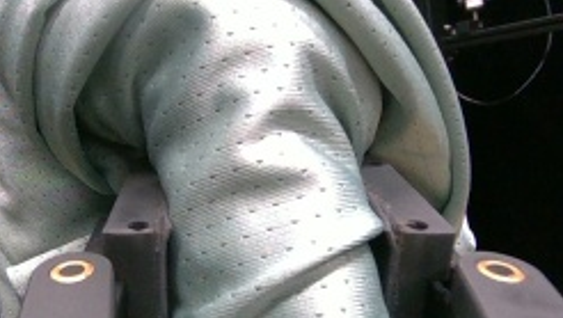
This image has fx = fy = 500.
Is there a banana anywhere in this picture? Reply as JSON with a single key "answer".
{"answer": "no"}
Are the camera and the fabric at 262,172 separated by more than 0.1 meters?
No.
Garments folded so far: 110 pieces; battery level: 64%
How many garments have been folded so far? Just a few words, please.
110 pieces
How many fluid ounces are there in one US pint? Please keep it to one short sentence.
One US pint holds 16 US fluid ounces.
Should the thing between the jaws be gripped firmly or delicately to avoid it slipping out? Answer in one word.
Firmly
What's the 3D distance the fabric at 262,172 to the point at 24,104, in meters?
0.050
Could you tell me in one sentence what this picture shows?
A pale green-grey piece of perforated fabric is bunched up between two dark gripper jaws, with a black background to the right.
